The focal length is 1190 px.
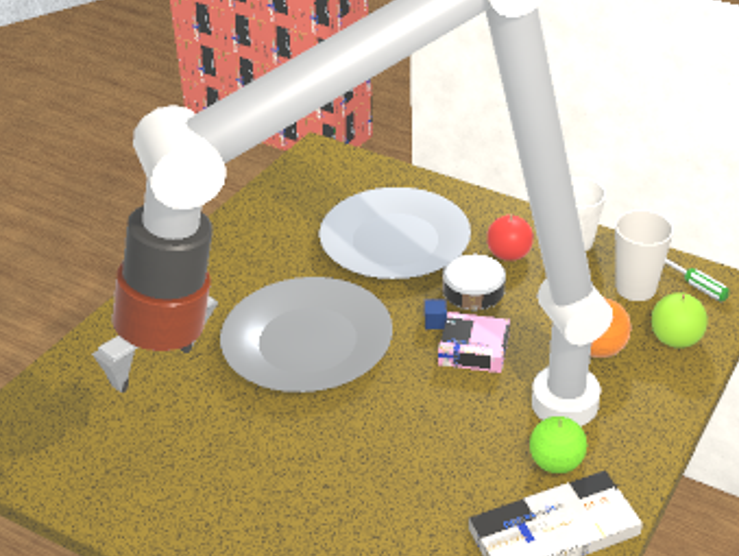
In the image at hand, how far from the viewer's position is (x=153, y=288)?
42.62 inches

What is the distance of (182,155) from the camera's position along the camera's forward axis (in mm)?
1001

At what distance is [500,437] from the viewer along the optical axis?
1432mm

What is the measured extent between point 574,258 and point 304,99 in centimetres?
39.9

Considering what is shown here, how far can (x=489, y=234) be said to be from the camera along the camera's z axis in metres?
1.669

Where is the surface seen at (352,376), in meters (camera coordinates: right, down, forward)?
(-0.020, 0.121, 1.498)

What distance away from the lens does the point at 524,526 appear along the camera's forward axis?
1303 millimetres

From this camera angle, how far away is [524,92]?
112.2 centimetres

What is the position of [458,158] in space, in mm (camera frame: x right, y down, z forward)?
(172, -232, 2295)

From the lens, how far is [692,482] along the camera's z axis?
2445mm

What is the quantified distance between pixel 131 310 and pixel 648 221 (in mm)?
781

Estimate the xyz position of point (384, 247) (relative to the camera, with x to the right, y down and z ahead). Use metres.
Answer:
(0.022, -0.044, 1.715)

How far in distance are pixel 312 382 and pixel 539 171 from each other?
0.455 metres

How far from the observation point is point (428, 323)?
1.577 m

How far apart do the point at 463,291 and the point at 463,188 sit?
285 mm

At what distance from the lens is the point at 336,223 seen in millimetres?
1746
